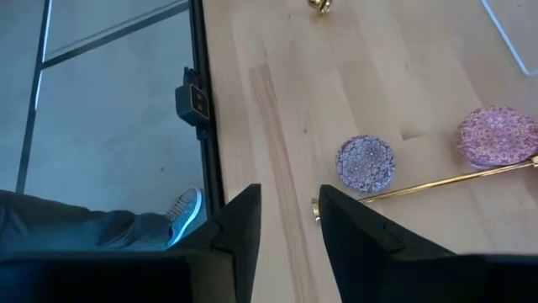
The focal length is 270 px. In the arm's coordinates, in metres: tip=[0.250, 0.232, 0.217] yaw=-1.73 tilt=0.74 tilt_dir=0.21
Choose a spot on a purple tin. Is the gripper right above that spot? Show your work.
Purple tin: at (498, 131)
Spot straight below the gripper: (339, 226)
Gap right in the image ≈ 0.161 m
Gap up in the image ≈ 0.087 m
Image right, in the arm's axes = (cos(yaw), sin(yaw)) = (cos(-1.73), sin(-1.73)) = (-0.159, -0.987)
Image up, in the arm's axes = (-sin(yaw), cos(yaw)) = (0.987, -0.159)
Move = gap right × image right + gap up × image up = 0.161 × (-0.159, -0.987) + 0.087 × (0.987, -0.159) = (0.060, -0.173) m
Target = tip + move = (0.250, 0.232) + (0.060, -0.173) = (0.310, 0.059) m
Distance to move = √(0.060² + (-0.173)²) = 0.183 m
Lined up (within 0.02 m)? 0.183 ≥ 0.02, so no
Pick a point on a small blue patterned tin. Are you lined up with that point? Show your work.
Small blue patterned tin: at (365, 155)
Spot straight below the gripper: (339, 226)
Gap right in the image ≈ 0.036 m
Gap up in the image ≈ 0.073 m
Image right, in the arm's axes = (cos(yaw), sin(yaw)) = (cos(-1.73), sin(-1.73)) = (-0.159, -0.987)
Image up, in the arm's axes = (-sin(yaw), cos(yaw)) = (0.987, -0.159)
Move = gap right × image right + gap up × image up = 0.036 × (-0.159, -0.987) + 0.073 × (0.987, -0.159) = (0.066, -0.047) m
Target = tip + move = (0.250, 0.232) + (0.066, -0.047) = (0.316, 0.185) m
Distance to move = √(0.066² + (-0.047)²) = 0.081 m
Lined up (within 0.02 m)? 0.081 ≥ 0.02, so no
